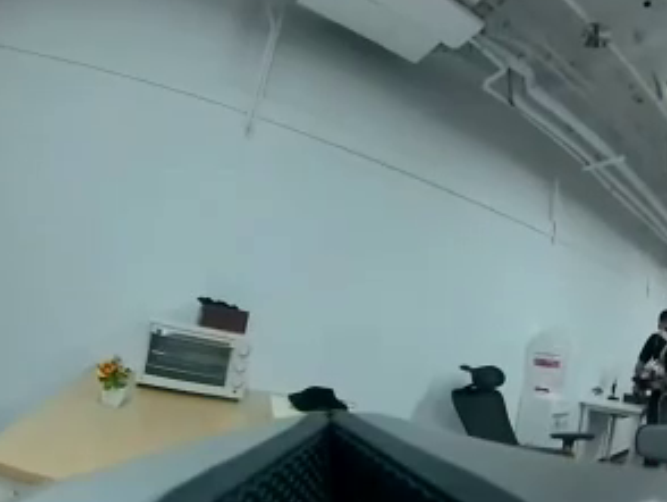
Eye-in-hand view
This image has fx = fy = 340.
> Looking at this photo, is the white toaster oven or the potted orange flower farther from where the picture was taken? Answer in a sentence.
Of the white toaster oven and the potted orange flower, the one with the larger depth is the white toaster oven.
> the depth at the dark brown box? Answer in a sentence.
The estimated depth of the dark brown box from the camera is 1403 mm.
